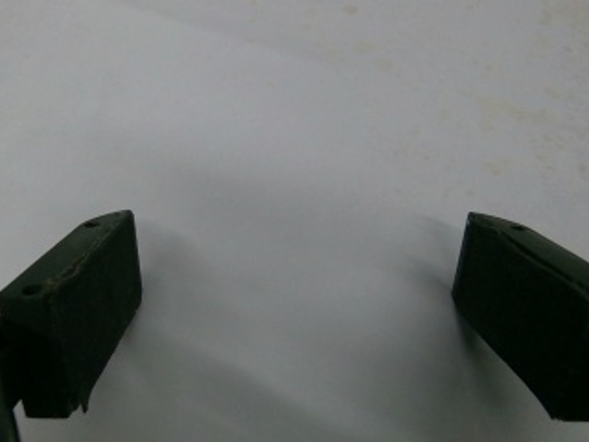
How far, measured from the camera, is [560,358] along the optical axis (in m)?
0.068

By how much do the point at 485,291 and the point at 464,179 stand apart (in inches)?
1.85

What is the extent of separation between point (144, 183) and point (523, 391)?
0.362 feet

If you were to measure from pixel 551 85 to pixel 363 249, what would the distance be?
0.311ft

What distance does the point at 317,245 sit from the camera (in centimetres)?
10.9

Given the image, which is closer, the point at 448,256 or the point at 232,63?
the point at 448,256

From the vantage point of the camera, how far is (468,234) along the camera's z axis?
9.1cm

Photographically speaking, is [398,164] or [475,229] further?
[398,164]

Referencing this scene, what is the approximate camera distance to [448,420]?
9.2cm

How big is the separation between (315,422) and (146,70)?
12.0 centimetres

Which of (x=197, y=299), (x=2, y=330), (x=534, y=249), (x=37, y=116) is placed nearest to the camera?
(x=2, y=330)

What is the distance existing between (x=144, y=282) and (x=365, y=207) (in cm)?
6.4

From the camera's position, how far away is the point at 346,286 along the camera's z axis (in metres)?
0.105

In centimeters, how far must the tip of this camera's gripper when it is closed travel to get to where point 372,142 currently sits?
4.1

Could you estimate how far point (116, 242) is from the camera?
0.242 feet

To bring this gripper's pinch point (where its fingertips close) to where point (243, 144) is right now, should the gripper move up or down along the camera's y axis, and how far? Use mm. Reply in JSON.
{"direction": "up", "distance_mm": 30}

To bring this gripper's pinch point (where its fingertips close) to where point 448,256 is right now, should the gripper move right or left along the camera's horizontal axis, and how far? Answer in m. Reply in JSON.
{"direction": "right", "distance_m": 0.041}

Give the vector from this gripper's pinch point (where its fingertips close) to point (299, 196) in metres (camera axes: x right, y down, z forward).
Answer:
(0.001, -0.014, 0.003)

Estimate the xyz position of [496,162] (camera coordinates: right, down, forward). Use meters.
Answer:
(0.061, -0.018, 0.126)

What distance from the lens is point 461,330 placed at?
0.102 m

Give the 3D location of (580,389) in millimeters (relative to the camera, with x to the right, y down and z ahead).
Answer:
(45, 27, 67)

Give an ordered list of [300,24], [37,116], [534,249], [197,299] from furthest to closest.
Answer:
[300,24] → [37,116] → [197,299] → [534,249]

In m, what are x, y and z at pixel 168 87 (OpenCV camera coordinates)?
(-0.042, -0.045, 0.131)

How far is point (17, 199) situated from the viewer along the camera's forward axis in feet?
0.353

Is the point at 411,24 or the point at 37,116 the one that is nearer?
the point at 37,116

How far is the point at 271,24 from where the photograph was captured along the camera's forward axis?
149 millimetres

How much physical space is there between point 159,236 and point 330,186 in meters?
0.051
